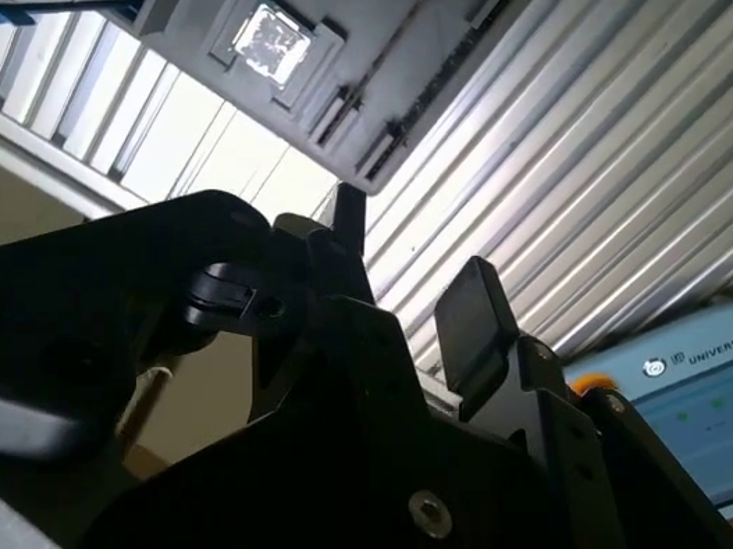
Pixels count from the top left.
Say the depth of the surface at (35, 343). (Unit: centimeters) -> 6.6 cm.
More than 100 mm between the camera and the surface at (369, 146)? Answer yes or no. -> Yes.
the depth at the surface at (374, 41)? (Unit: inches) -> 12.5 in.
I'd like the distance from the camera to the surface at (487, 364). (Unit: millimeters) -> 124 mm.
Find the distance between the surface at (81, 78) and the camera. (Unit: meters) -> 0.345 m.
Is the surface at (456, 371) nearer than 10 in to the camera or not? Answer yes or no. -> Yes.
